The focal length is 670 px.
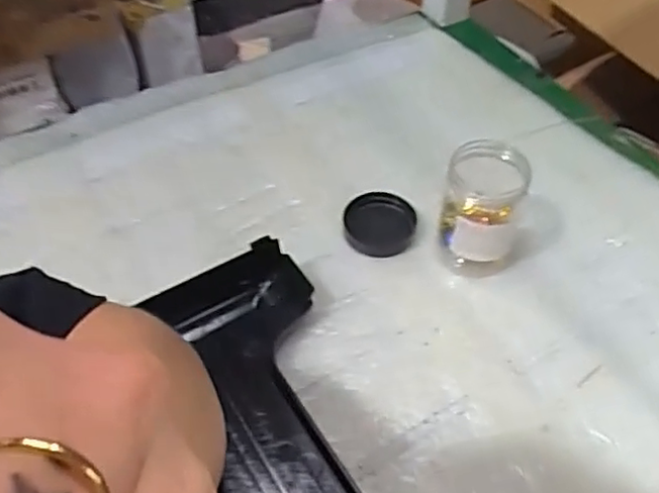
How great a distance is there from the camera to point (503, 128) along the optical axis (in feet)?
1.988

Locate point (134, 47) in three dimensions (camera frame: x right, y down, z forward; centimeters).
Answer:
(-50.8, -52.1, 178.0)

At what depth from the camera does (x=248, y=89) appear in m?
0.646

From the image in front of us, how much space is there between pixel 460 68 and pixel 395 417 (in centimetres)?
39.2

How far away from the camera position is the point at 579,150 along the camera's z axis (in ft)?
1.975

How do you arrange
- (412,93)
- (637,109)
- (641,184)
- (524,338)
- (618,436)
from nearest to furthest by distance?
(618,436) < (524,338) < (641,184) < (412,93) < (637,109)

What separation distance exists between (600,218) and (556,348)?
0.448 feet

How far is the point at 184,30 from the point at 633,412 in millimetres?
1619

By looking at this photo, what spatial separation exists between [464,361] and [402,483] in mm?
96

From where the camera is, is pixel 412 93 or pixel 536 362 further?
pixel 412 93

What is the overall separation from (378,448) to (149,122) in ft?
1.211

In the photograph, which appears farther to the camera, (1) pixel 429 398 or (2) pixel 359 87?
(2) pixel 359 87

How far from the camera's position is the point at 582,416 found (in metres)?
0.430

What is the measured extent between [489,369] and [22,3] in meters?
1.378

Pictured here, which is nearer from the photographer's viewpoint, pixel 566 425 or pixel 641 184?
pixel 566 425

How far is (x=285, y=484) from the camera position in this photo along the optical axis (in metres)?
0.401

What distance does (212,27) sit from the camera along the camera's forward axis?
7.444 ft

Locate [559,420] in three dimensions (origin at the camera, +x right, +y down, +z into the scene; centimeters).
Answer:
(15.0, 11.3, 42.9)

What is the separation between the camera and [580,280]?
505 mm

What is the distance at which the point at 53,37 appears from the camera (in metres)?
1.532

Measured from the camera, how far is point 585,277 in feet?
1.663

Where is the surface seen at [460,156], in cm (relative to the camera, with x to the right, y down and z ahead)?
(9.5, -6.6, 48.0)

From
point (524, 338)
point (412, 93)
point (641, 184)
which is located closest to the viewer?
point (524, 338)
